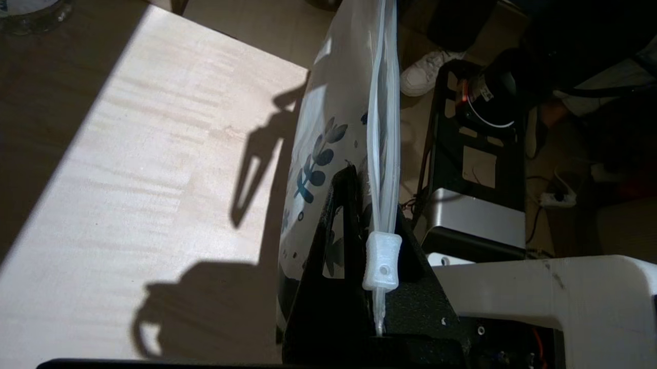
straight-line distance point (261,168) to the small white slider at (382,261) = 20.4 centimetres
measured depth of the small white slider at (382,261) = 7.1 centimetres
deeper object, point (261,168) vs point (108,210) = point (261,168)
